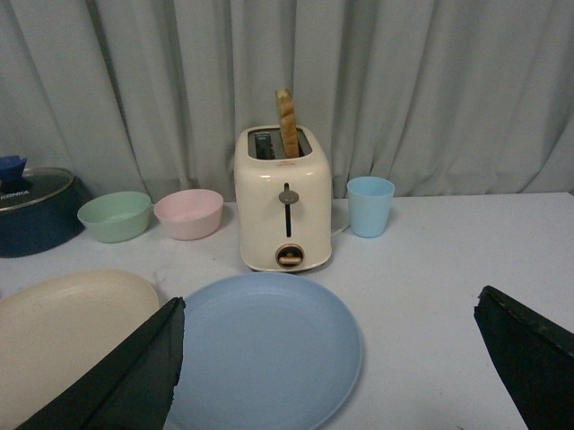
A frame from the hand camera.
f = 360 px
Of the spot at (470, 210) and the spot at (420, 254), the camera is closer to the spot at (420, 254).
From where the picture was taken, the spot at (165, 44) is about five hundred fifty-two millimetres away.
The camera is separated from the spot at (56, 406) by sixty-two millimetres.
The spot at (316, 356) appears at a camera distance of three hundred ninety-eight millimetres.
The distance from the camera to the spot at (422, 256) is five hundred sixty-two millimetres.
